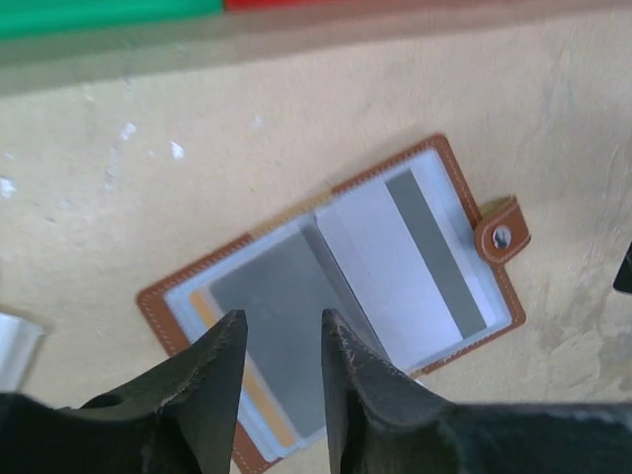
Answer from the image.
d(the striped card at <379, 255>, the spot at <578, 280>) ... 12.0 centimeters
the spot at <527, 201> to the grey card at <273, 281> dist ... 13.9 centimeters
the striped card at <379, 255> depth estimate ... 20.4 centimeters
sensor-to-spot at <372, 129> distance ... 20.7 centimeters
